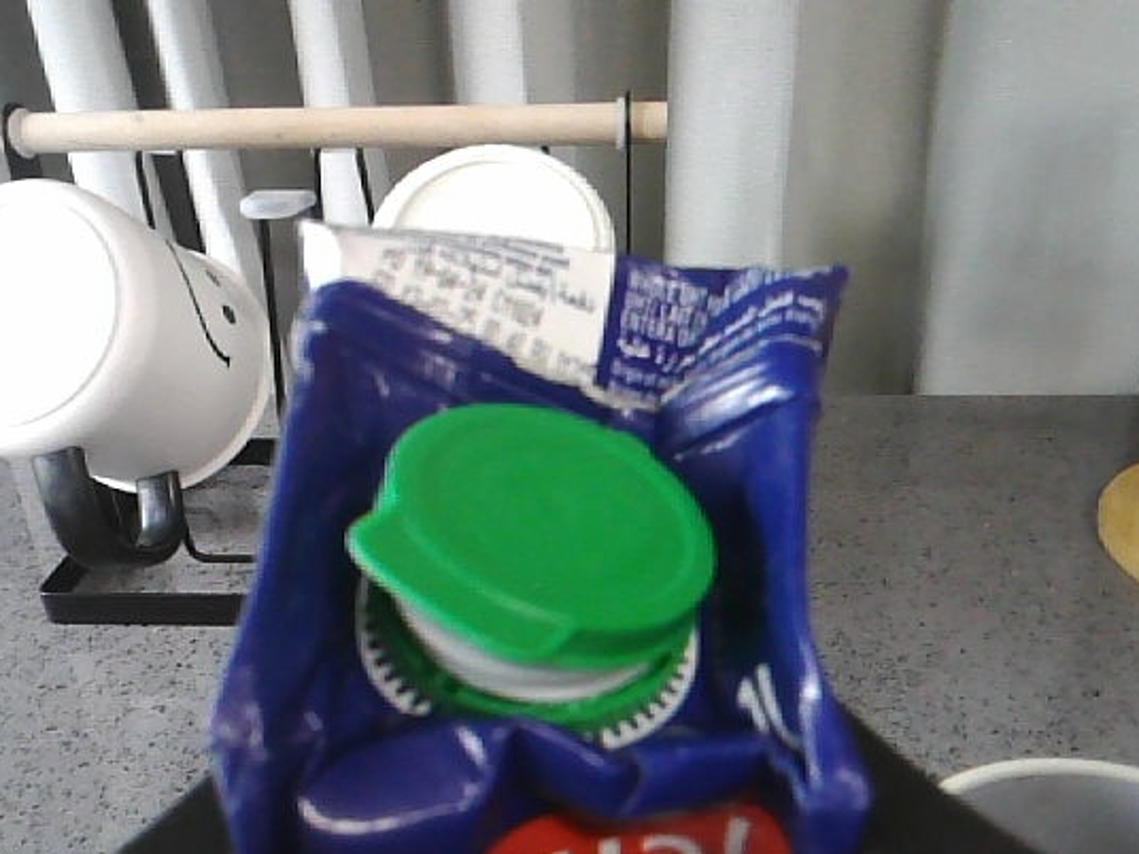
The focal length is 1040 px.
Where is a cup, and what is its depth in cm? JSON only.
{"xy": [56, 328], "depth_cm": 30.7}
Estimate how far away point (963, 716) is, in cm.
34.3
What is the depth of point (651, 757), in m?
0.08
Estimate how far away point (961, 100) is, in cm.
49.0
